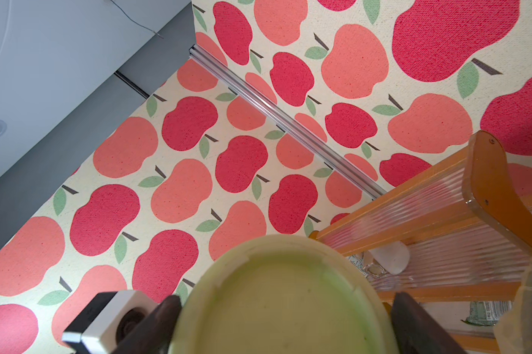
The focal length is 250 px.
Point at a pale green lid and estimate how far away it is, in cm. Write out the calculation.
Location: (283, 328)
Edges: (179, 317), (388, 317)
Span in the image = 388 - 179 = 209 px
Physical span ≈ 6.9 cm
Depth = focal length * physical span / span in the image = 250 * 6.9 / 209 = 8.3 cm
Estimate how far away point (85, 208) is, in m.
0.70
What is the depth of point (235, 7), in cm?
64.4
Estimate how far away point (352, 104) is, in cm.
64.2
